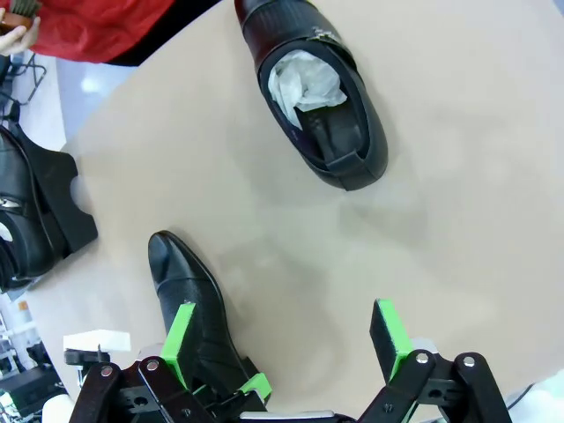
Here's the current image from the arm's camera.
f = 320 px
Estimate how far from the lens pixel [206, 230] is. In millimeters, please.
~390 millimeters.
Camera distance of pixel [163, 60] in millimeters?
~389 millimeters.
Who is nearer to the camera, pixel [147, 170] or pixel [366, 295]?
Pixel [366, 295].
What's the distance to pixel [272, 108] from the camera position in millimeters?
~256 millimeters.
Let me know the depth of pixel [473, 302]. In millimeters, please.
~283 millimeters.
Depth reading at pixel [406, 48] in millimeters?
~278 millimeters.
